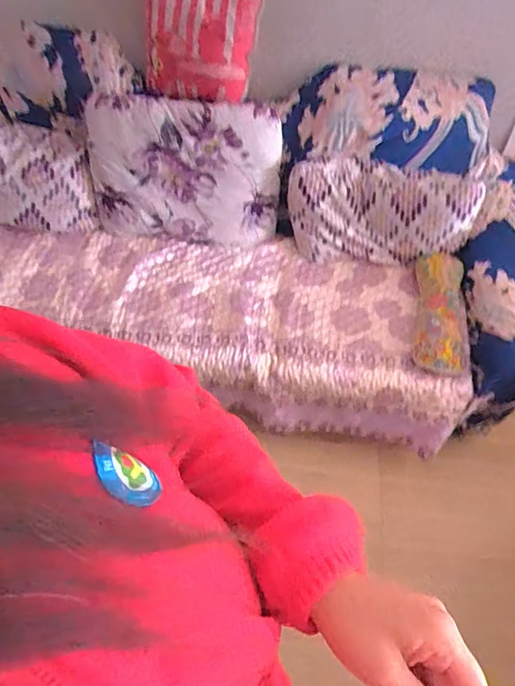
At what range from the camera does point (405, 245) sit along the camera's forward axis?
1.568m

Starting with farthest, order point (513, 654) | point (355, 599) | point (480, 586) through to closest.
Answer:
point (480, 586), point (513, 654), point (355, 599)

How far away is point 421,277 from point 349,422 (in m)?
0.528

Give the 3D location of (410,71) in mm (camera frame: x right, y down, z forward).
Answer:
(458, -813, 1407)

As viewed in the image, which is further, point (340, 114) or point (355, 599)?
point (340, 114)

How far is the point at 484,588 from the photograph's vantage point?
1417mm

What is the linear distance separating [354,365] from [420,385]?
19.9 centimetres

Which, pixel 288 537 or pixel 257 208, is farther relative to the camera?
pixel 257 208

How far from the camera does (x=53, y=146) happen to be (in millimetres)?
1481

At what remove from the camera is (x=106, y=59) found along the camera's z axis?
1.383m

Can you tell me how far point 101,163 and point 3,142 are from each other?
1.013 feet

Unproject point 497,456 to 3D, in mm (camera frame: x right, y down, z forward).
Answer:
(826, 392, 1623)

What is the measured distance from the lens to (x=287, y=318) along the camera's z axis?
1.480m

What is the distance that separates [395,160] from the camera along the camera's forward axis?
1.568 metres

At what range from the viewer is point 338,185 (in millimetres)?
1504

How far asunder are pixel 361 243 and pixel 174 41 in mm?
842

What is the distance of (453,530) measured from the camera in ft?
5.044

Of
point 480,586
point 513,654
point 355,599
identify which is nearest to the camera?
point 355,599

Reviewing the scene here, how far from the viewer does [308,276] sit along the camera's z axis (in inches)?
62.46

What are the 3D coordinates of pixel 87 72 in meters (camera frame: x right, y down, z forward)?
(-0.525, -0.837, 1.452)

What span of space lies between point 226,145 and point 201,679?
142.2 cm

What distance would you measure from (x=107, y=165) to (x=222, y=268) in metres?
0.467
